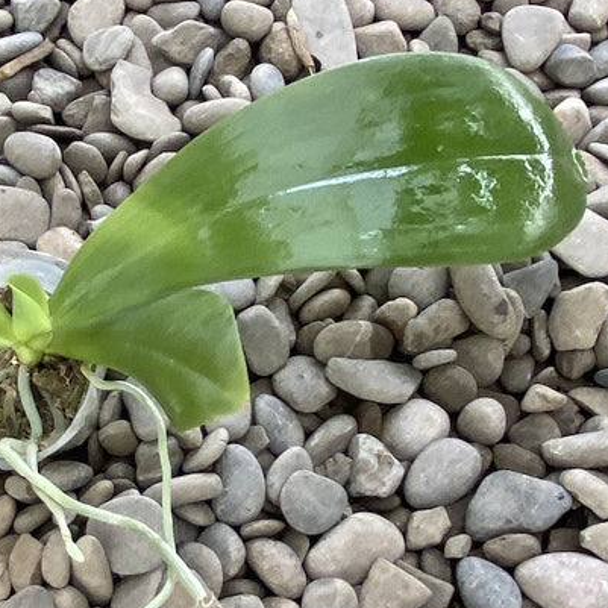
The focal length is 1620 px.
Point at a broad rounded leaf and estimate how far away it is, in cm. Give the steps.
Pixel: (343, 187)
Opposite edges: (70, 264), (561, 132)
Size in the image = sqrt((561 - 70)^2 + (264 - 132)^2) = 508 px
Physical size: about 16.9 cm
Distance = focal length * physical size / size in the image = 1620 * 16.9 / 508 = 53.9 cm
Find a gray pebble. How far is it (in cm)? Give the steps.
Pixel: (514, 505)
Opposite edges: (467, 513), (569, 496)
Size in the image = sqrt((569 - 467)^2 + (513 - 496)^2) = 103 px
Physical size: about 3.9 cm
Distance = focal length * physical size / size in the image = 1620 * 3.9 / 103 = 61.3 cm
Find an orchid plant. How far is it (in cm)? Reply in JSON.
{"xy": [138, 258], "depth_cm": 56.2}
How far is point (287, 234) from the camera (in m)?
0.538
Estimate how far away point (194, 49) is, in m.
0.718
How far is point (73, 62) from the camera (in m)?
0.721
